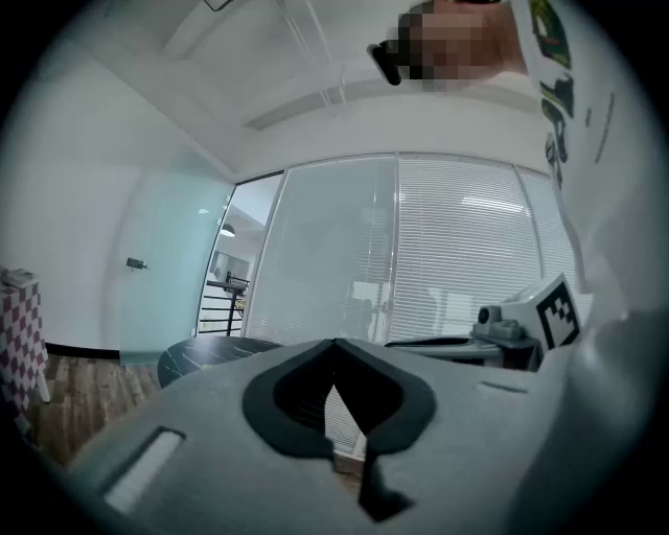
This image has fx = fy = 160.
how far is the spot at (294, 297) from the spot at (455, 184) in real life
Measure in mm. A rough figure will do. Answer in JSON. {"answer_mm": 1490}
How much greater is the camera distance to the spot at (294, 297) than to the spot at (386, 306)? Measure in mm. A rough figure will do. Answer in JSON. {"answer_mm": 218}
Depth to the spot at (455, 184), please. Measure in mm. A rough figure will do. Answer in JSON. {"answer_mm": 933}
For this image, determine the depth of the spot at (200, 353). Measure in mm. A rough figure will do. Answer in JSON. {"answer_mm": 592}
How far into the scene is the spot at (208, 280), counting from the camera? Measure in mm. A rough figure will do. Answer in JSON. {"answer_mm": 1923}
Distance from the spot at (208, 280) to the spot at (200, 353)? Measure in mm. A rough figure will do. Answer in JSON. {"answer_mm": 1766}
What depth would a depth sensor at the camera report for the spot at (460, 152)? Measure in mm. A rough figure will do. Answer in JSON. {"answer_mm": 939}
Say the depth of the spot at (329, 225). Measure in mm. A rough figure will do. Answer in JSON. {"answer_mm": 1191}
